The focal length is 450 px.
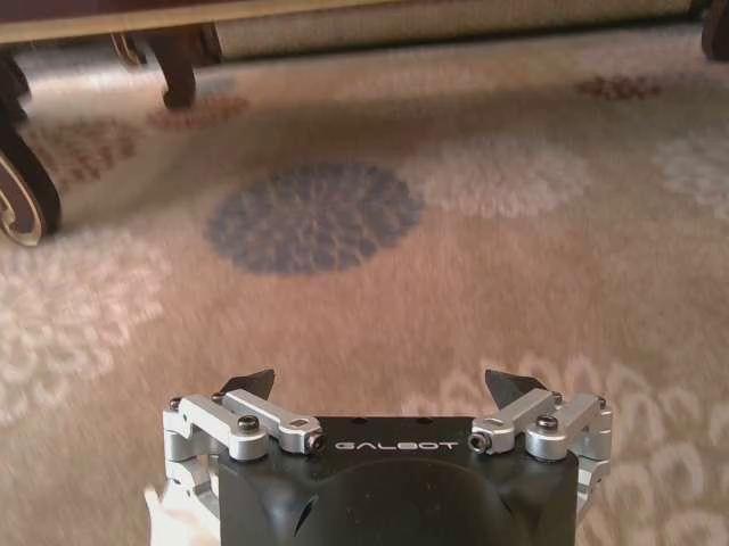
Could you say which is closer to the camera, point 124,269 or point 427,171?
point 124,269

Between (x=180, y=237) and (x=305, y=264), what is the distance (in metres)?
0.241

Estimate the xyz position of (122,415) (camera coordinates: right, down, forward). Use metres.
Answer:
(-0.250, 0.148, 0.470)

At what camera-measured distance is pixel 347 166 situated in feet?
2.906

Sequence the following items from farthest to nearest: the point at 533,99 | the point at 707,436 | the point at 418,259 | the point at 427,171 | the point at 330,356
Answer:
1. the point at 533,99
2. the point at 427,171
3. the point at 418,259
4. the point at 330,356
5. the point at 707,436

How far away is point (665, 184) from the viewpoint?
721 millimetres

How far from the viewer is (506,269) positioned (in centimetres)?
59.7

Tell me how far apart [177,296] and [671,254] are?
67.5cm

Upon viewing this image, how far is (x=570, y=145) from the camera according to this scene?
86.2cm

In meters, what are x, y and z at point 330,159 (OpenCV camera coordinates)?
(-0.054, -0.241, 0.917)

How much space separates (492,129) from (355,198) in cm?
38.9

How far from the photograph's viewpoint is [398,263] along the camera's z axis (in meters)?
0.631

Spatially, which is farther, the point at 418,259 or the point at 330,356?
the point at 418,259

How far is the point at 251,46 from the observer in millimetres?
1626

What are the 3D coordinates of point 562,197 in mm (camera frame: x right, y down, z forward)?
(335, -130, 723)

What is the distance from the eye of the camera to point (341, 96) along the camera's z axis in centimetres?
124.8

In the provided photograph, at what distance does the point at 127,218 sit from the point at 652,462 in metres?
0.837

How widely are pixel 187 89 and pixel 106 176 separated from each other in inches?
18.25

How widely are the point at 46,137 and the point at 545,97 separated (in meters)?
1.323

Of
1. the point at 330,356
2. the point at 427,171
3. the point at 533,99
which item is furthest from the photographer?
the point at 533,99

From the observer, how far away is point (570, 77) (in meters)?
1.177

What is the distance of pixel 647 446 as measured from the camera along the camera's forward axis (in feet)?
1.271

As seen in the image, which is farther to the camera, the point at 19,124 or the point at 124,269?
the point at 19,124
